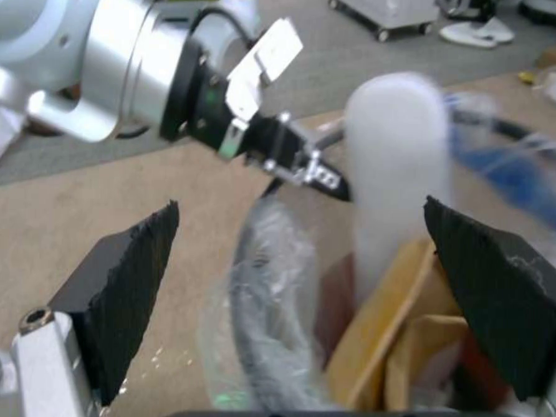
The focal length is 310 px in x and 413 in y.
Q1. Out of the spot at pixel x=362, y=240 and the spot at pixel x=532, y=268, which is closer in?
A1. The spot at pixel x=532, y=268.

Q2. Taking 500 millimetres as the threshold, is the spot at pixel x=186, y=80 beyond it from the camera?
A2. No.

Q3. Is it more than 400 millimetres from the camera to the spot at pixel x=159, y=29?
A3. No.

Q4. Of the spot at pixel x=508, y=12 and the spot at pixel x=280, y=159, which is a longer way from the camera?
A4. The spot at pixel x=508, y=12.

Q5. Let me know the depth of the spot at pixel x=74, y=376. (in mm)
A5. 67 millimetres.

Q6. How far from the spot at pixel x=532, y=268 is the spot at pixel x=186, y=80, in mm?
A6. 212 millimetres.

